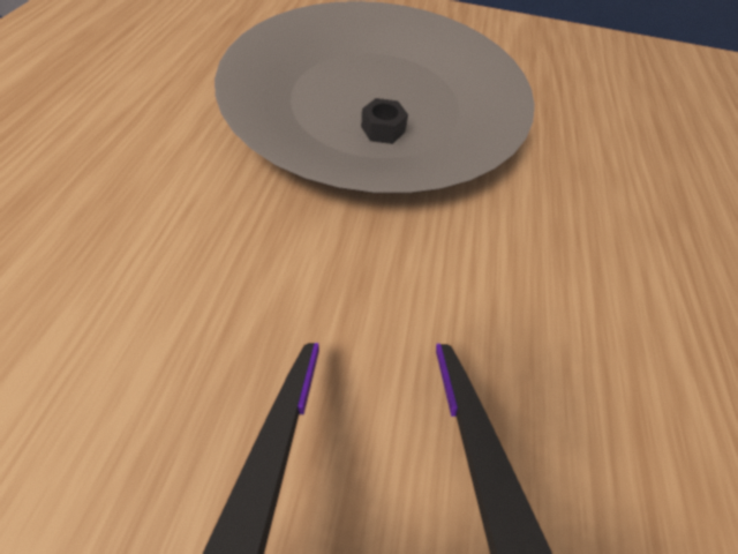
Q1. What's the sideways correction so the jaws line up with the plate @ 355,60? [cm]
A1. Left by 2 centimetres

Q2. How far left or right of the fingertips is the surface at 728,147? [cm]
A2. Right by 25 centimetres

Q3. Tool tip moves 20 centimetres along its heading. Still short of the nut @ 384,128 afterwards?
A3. No

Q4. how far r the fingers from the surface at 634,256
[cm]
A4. Approx. 16 centimetres

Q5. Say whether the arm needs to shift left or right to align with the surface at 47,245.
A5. Left

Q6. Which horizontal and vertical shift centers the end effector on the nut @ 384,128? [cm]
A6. Right by 0 centimetres and up by 7 centimetres

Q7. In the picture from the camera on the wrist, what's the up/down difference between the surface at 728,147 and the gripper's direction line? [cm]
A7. Up by 6 centimetres

